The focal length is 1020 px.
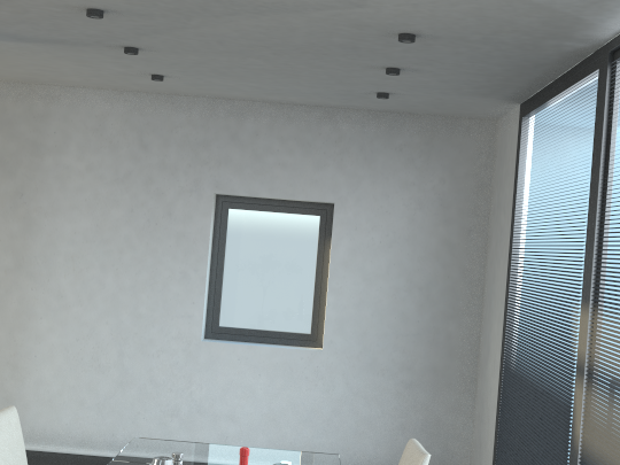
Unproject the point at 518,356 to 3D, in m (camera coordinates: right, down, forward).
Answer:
(1.24, 0.74, 6.07)

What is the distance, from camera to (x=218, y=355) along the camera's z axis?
24.7 feet

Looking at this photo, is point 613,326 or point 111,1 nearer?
point 613,326

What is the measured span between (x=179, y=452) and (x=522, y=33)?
7.87 feet

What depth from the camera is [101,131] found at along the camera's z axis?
7.56 metres

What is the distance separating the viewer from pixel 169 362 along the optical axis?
7.53 meters

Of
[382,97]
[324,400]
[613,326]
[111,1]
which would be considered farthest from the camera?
[324,400]

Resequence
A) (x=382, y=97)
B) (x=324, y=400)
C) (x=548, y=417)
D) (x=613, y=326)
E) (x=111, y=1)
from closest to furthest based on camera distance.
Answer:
(x=613, y=326), (x=111, y=1), (x=548, y=417), (x=382, y=97), (x=324, y=400)

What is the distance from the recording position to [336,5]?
432 centimetres

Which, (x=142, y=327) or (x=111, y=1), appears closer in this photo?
(x=111, y=1)

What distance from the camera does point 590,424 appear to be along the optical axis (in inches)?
173

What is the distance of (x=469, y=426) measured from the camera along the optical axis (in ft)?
24.6

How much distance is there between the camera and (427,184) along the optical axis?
24.7 ft

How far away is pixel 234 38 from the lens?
206 inches

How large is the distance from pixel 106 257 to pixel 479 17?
4.06 meters

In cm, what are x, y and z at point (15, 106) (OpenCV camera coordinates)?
(-219, -94, 757)

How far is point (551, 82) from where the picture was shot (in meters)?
5.74

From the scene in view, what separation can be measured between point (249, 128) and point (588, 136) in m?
3.22

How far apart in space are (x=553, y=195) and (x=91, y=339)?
3707 millimetres

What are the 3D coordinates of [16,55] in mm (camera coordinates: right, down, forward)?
(-1825, -1100, 6322)

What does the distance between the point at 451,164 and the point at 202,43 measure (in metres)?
2.71

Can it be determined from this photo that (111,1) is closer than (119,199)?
Yes

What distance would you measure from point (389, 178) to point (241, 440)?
2.22 metres
